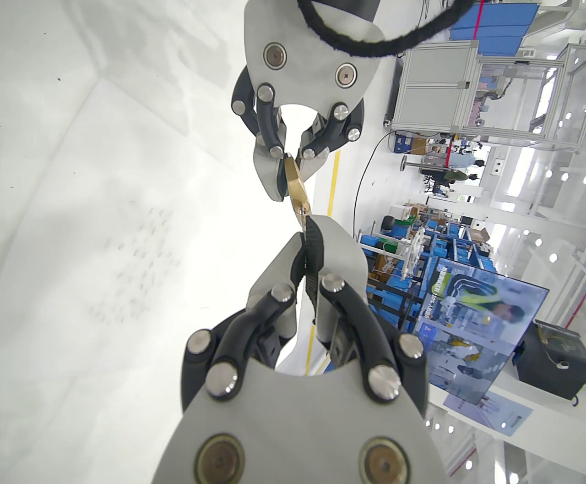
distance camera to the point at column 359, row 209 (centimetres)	291.6
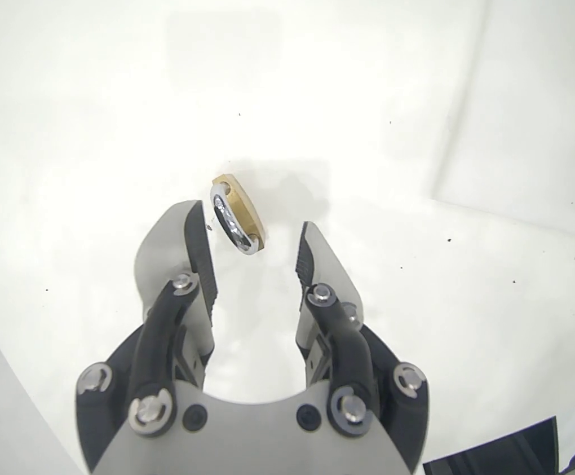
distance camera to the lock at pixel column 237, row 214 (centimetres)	14.5
